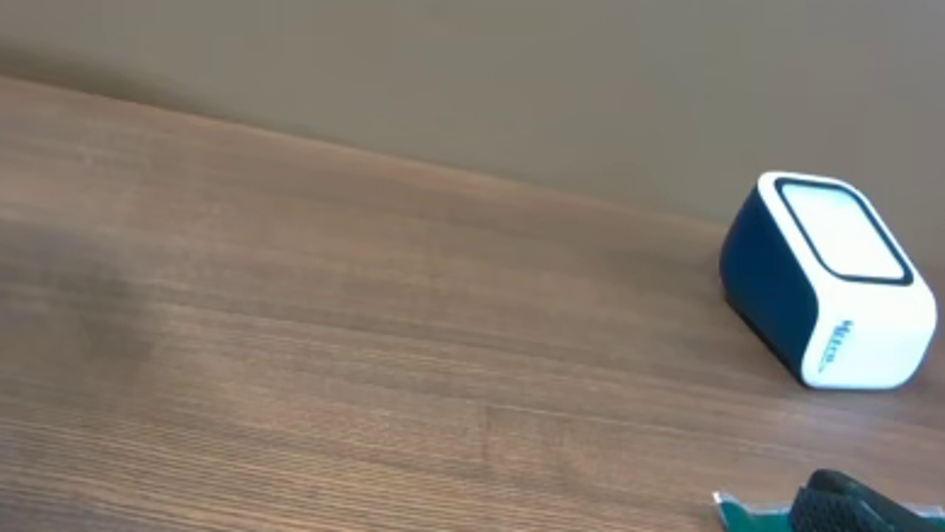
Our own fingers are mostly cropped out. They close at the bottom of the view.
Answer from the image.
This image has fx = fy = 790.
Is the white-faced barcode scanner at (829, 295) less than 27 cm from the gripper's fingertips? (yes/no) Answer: no
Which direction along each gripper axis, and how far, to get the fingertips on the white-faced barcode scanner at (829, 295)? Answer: 24.7 cm right; 14.8 cm down; 31.0 cm forward
